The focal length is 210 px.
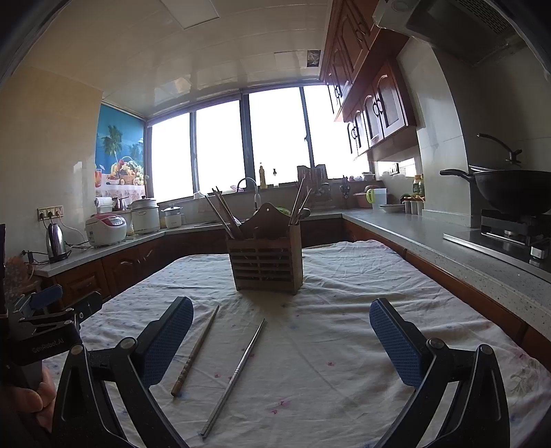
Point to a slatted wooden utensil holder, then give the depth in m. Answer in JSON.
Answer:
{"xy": [267, 264], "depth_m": 0.397}

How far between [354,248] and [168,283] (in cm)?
55.1

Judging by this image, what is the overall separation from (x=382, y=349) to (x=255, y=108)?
2.281 m

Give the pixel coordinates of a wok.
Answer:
(513, 193)

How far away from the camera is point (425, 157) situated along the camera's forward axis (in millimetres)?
718

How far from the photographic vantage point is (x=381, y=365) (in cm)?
17.4

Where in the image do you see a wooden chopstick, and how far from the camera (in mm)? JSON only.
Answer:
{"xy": [196, 350], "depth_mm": 232}

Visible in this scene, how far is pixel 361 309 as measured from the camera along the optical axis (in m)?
0.296

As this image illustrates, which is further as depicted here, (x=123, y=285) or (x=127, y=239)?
(x=127, y=239)

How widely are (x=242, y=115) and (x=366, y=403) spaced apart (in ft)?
7.591

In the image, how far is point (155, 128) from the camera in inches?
79.36

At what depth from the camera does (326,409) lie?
0.444 ft

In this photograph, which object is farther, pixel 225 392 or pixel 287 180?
pixel 287 180

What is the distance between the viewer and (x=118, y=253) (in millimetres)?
985

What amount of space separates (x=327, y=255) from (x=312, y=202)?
3.767 ft

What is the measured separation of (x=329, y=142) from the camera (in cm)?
191.4

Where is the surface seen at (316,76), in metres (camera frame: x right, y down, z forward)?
(0.378, -1.637, 1.703)

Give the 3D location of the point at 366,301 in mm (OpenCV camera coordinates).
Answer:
(143, 108, 319)

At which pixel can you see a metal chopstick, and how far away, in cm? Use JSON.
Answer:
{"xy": [236, 374], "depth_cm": 18.9}

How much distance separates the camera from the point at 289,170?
198.0 centimetres
